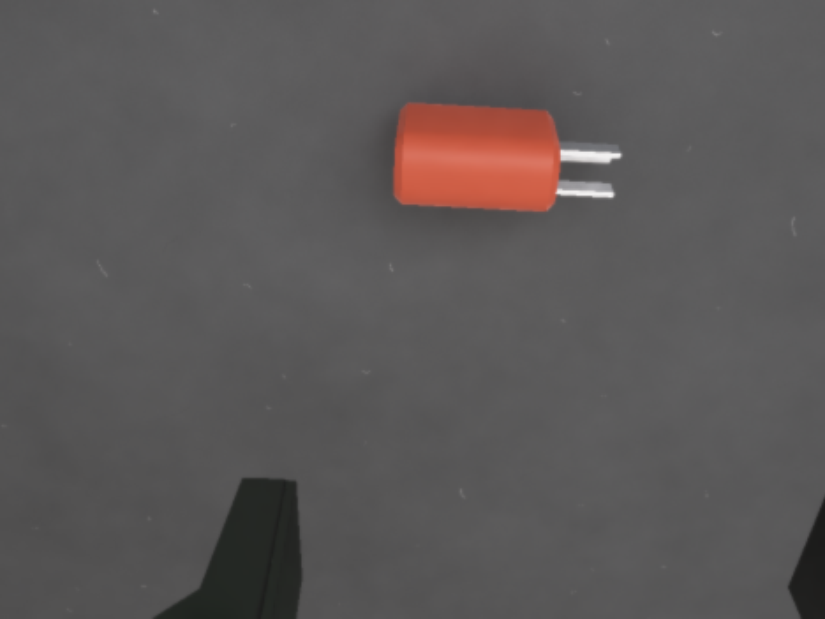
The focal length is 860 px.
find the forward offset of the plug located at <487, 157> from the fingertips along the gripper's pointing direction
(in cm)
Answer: 13.2 centimeters
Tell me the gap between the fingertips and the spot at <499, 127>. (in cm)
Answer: 14.5 centimeters
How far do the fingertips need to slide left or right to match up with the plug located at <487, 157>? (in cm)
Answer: 0.3 centimeters to the left
